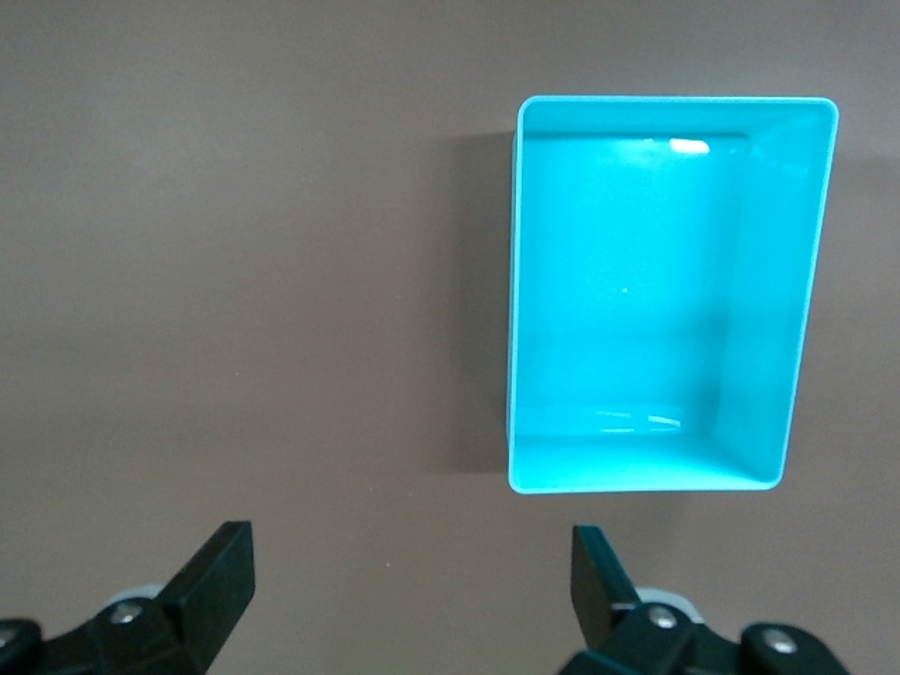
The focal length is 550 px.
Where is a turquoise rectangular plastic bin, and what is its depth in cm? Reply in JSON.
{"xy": [667, 214], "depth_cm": 51.4}
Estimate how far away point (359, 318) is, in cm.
53.1
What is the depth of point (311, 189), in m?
0.50
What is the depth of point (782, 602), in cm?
61.8
